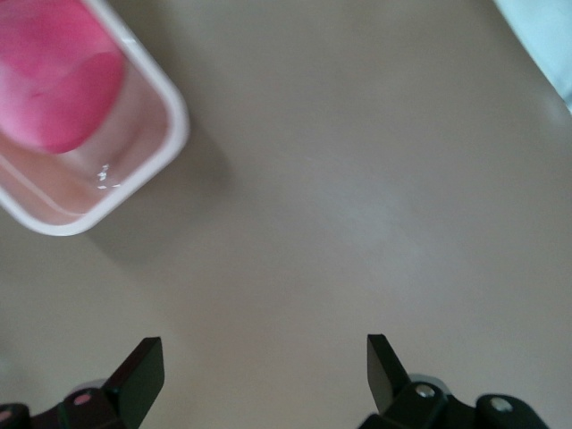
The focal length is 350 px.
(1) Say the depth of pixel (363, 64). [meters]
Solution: 0.514 m
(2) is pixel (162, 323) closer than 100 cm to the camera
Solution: yes
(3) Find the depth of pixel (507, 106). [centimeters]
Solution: 53.1 cm
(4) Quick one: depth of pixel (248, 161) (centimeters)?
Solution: 53.3 cm
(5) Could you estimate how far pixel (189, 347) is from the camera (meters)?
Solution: 0.585 m
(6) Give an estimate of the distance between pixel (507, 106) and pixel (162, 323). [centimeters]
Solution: 65.4 cm
